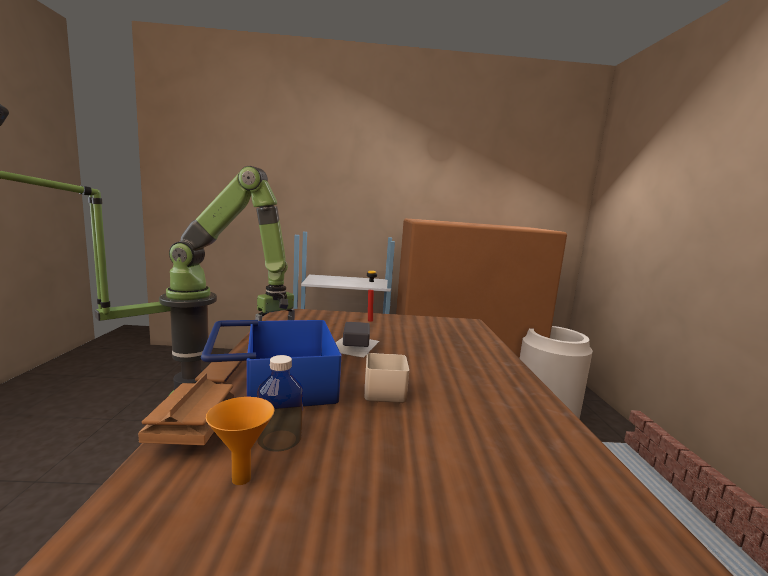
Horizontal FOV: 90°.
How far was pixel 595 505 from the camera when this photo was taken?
0.68 metres

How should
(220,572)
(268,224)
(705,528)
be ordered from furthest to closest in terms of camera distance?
1. (705,528)
2. (268,224)
3. (220,572)

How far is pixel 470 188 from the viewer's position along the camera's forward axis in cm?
306.4

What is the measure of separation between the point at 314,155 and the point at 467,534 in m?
2.84

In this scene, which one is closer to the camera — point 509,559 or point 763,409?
point 509,559

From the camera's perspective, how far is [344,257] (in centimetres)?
314.2

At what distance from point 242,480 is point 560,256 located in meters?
2.33

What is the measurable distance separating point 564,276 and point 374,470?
298.8 cm

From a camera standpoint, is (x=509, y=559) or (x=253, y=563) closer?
(x=253, y=563)

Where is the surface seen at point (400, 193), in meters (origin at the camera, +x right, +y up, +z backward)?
(0.132, 0.754, -3.052)

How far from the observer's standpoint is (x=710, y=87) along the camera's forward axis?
2.07 meters

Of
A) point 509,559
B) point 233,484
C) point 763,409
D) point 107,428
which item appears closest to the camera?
point 509,559

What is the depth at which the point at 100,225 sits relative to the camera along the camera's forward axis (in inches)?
41.52

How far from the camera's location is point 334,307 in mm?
3226

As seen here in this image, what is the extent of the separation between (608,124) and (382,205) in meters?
1.85

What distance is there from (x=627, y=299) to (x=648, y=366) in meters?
0.47

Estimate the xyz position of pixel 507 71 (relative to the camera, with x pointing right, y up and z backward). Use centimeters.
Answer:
(93.5, 163.9, -289.4)

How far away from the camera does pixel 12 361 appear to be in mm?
2513

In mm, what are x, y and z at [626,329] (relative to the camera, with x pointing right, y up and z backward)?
(1658, -284, -2614)

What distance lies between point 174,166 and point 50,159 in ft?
2.58

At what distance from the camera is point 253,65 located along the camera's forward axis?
2.82m

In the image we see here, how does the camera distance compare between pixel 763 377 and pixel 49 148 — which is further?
pixel 49 148

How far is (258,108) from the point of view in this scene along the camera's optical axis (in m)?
2.88
